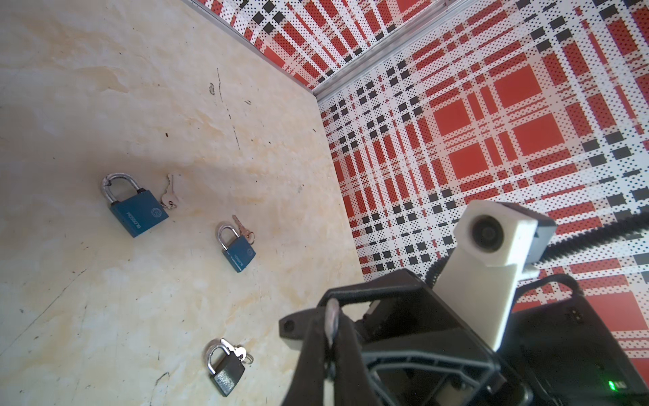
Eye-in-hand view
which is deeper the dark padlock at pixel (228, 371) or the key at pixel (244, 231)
the key
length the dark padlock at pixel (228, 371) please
approximately 1.9 inches
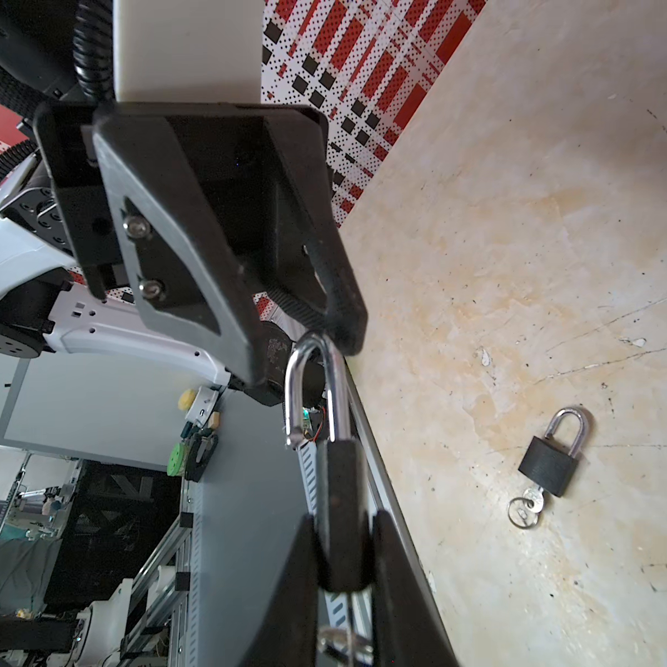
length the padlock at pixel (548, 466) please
approximately 2.4 inches
